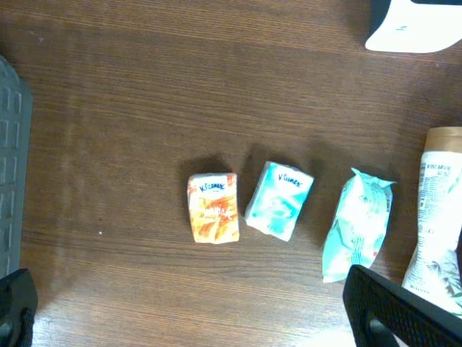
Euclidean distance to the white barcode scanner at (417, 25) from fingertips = 349 millimeters
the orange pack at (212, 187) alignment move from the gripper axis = right 21 millimeters, down 93 millimeters
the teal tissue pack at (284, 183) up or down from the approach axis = down
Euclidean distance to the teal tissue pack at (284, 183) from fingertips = 264 millimeters
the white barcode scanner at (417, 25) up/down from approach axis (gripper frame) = up 70 millimeters
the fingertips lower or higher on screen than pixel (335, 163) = lower
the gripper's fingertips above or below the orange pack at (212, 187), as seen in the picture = below
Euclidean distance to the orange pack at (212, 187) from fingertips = 251 millimeters
